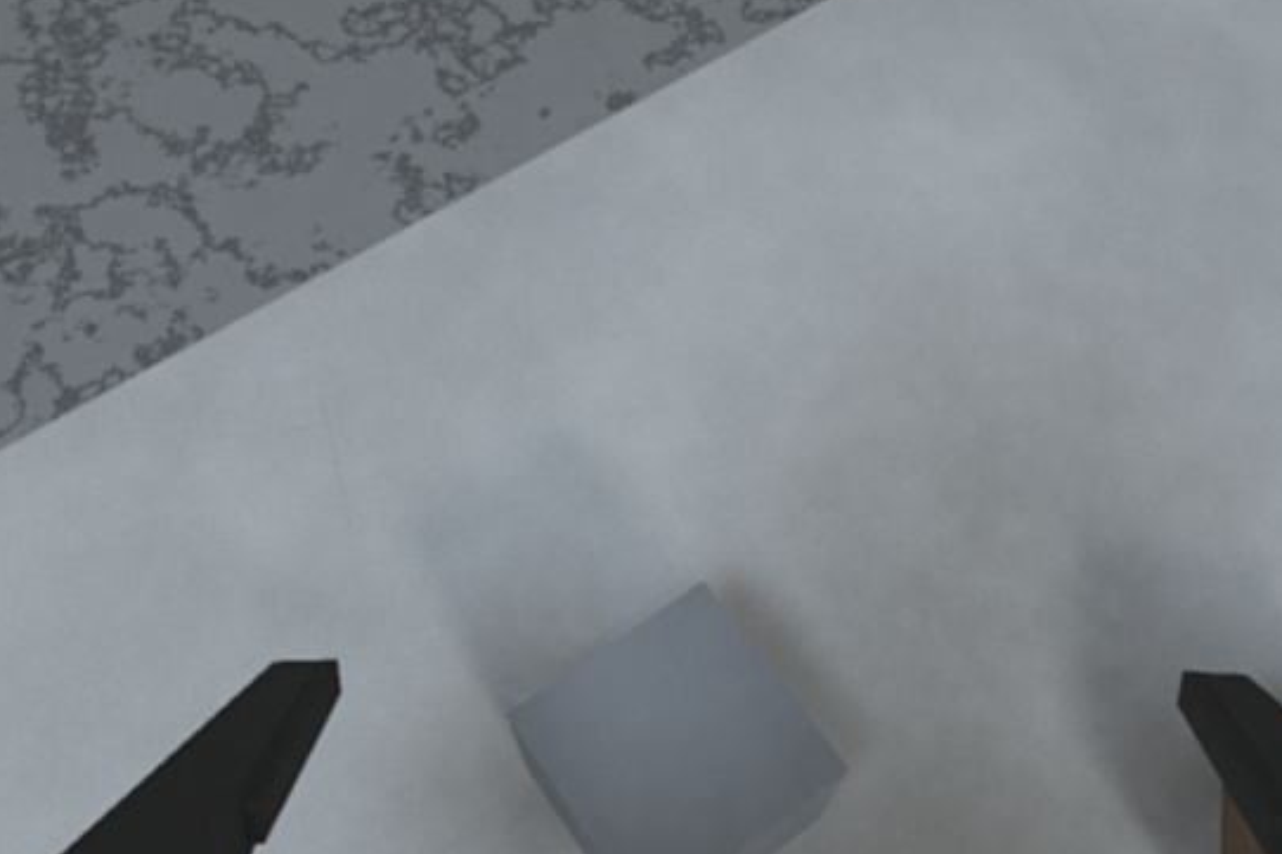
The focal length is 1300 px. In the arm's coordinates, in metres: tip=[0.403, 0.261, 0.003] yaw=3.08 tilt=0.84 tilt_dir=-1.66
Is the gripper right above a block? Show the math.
Block: pixel (677, 760)
Where the gripper would land if it went straight down: (735, 783)
Error right in the picture ≈ -0.009 m
Error up in the picture ≈ 0.003 m
Picture right, in the arm's axes = (cos(yaw), sin(yaw)) = (cos(3.08), sin(3.08)) = (-0.998, 0.062)
Picture up, in the arm's axes = (-sin(yaw), cos(yaw)) = (-0.062, -0.998)
Move = error right × picture right + error up × picture up = -0.009 × (-0.998, 0.062) + 0.003 × (-0.062, -0.998) = (0.009, -0.004) m
New position = tip + move = (0.403, 0.261) + (0.009, -0.004) = (0.412, 0.257) m
Length of the move = √(0.009² + (-0.004)²) = 0.010 m
Lined up (within 0.02 m)? 0.010 < 0.02, so yes
